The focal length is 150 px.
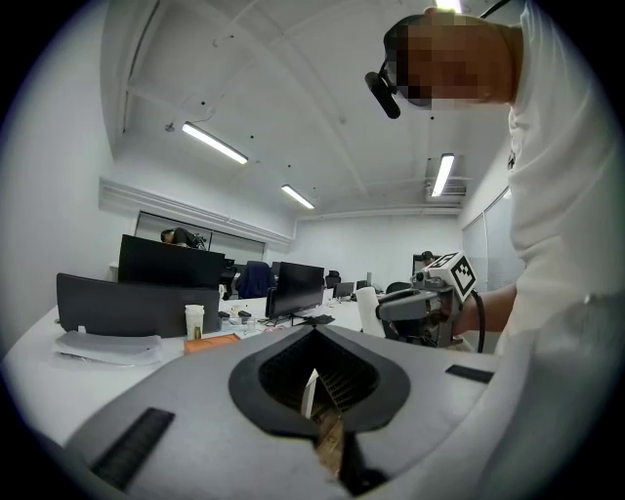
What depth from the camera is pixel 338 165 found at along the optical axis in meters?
3.087

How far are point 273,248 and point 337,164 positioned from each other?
3.308m

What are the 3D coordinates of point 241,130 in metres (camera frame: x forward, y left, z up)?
(2.152, 1.338, 2.245)

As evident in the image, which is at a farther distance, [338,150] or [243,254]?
[243,254]

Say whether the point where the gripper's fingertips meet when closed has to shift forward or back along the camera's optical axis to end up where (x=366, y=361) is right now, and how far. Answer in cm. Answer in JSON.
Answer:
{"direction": "back", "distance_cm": 5.5}

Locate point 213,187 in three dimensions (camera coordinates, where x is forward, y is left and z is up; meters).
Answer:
(3.116, 2.491, 1.553)

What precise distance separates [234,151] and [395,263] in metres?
4.277

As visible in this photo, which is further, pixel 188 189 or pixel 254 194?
pixel 254 194

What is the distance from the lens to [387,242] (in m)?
3.746

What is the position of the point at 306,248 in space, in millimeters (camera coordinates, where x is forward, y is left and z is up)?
(4981, 241, 52)

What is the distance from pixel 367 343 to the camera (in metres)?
0.073

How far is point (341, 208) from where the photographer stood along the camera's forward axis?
4.523 metres

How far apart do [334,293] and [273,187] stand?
355.0 centimetres

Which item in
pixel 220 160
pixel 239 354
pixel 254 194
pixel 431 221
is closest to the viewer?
pixel 239 354

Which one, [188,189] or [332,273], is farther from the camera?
[332,273]

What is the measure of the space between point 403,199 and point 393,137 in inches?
76.64

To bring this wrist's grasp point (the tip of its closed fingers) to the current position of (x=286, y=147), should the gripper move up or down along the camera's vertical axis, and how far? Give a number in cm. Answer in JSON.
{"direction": "up", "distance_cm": 215.8}

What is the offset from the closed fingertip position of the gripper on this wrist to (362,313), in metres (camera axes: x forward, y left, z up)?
(0.110, -0.072, -0.050)

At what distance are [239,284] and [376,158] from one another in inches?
133.07

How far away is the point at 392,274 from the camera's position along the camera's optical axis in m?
3.547

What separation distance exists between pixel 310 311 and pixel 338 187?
11.747ft

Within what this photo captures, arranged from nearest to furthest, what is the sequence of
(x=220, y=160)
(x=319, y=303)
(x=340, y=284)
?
(x=319, y=303), (x=340, y=284), (x=220, y=160)

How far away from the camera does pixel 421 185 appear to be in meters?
3.116

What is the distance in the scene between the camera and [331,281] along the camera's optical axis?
3961mm

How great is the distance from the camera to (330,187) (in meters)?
4.037

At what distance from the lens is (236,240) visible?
4083 mm

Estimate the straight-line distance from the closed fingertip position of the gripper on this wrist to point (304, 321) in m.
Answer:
1.174
